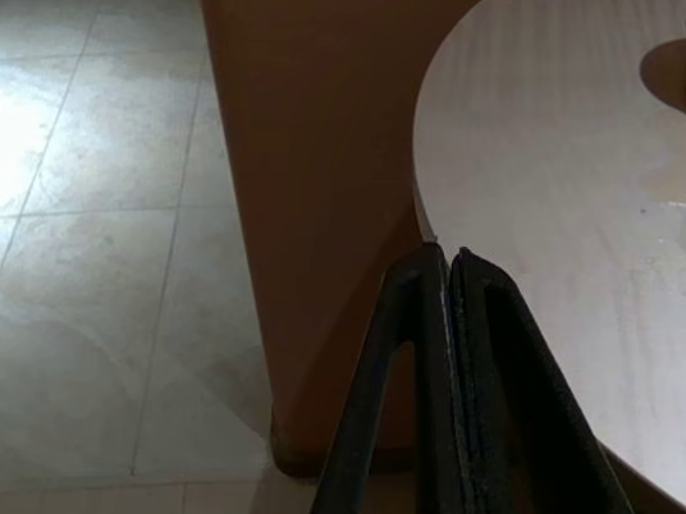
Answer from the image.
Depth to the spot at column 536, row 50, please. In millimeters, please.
512
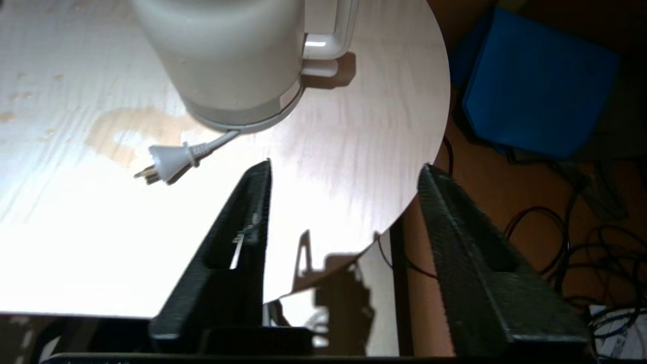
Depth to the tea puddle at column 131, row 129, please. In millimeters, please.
353
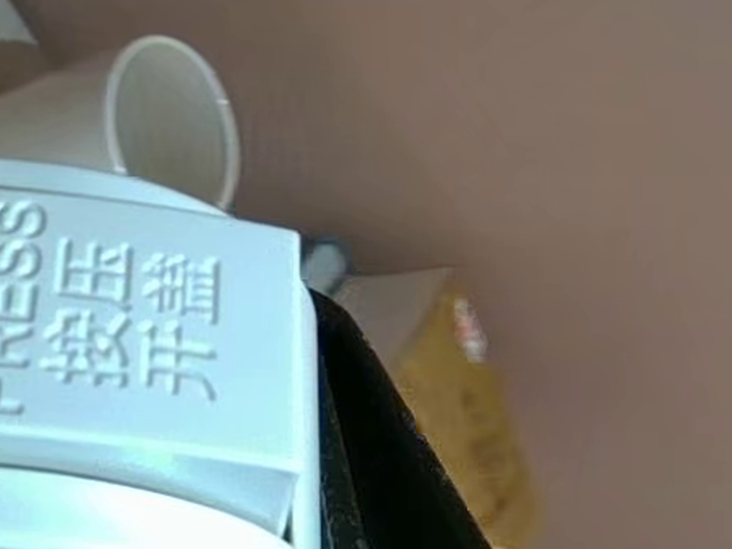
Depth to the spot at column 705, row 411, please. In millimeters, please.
518
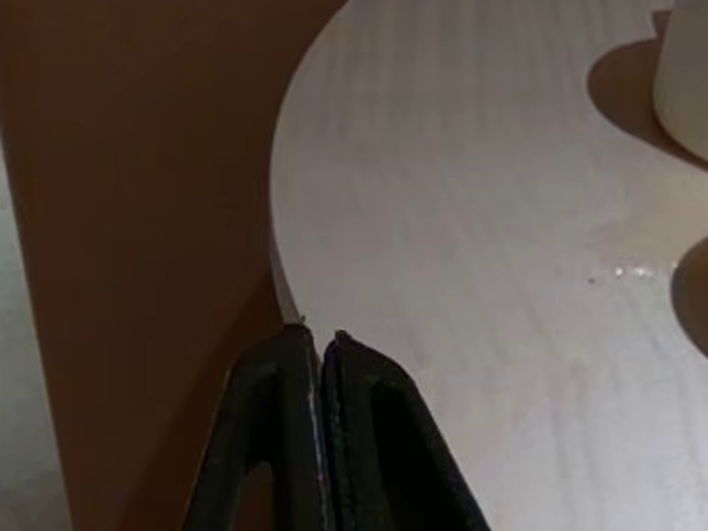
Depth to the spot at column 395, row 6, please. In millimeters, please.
566
